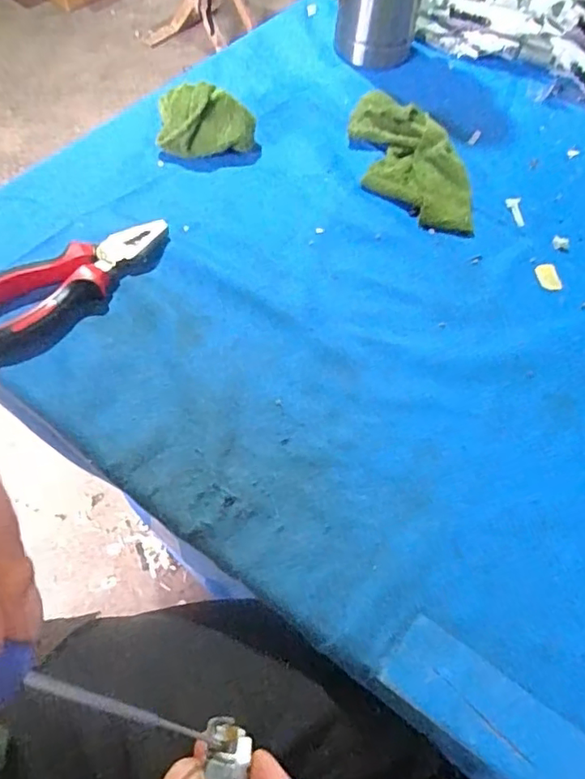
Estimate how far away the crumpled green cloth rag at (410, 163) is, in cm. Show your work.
Opposite edges: (348, 123), (472, 207)
Real span ≈ 13.0 cm
Span in pixels = sqrt((472 - 348)^2 + (207 - 123)^2) = 150 px
Focal length ≈ 590 px
Depth = focal length * real span / span in pixels = 590 * 13.0 / 150 = 51.1 cm
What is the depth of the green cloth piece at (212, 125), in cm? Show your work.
Opposite edges: (161, 120), (255, 120)
Real span ≈ 8.1 cm
Span in pixels = 255 - 161 = 94 px
Depth = focal length * real span / span in pixels = 590 * 8.1 / 94 = 50.8 cm
